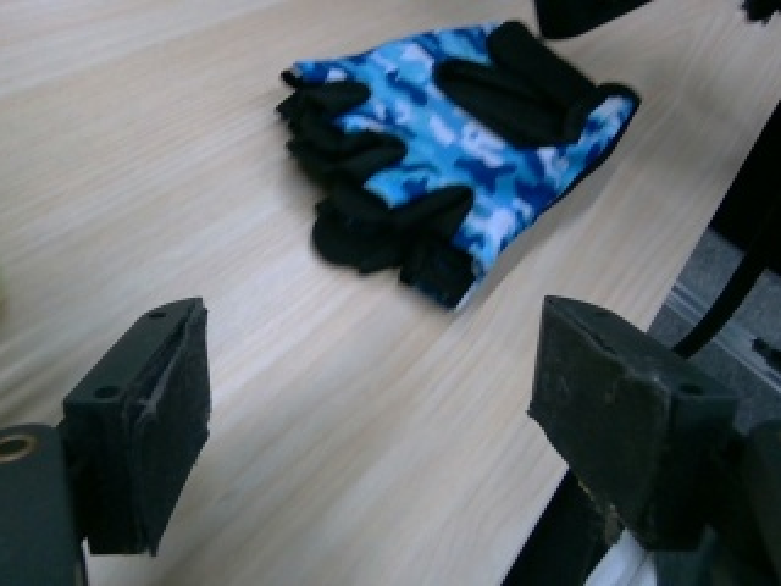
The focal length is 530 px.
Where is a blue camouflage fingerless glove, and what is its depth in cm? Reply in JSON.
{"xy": [462, 135], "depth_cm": 16.9}
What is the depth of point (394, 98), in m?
0.172
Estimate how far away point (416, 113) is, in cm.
17.1
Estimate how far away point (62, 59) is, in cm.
17.1
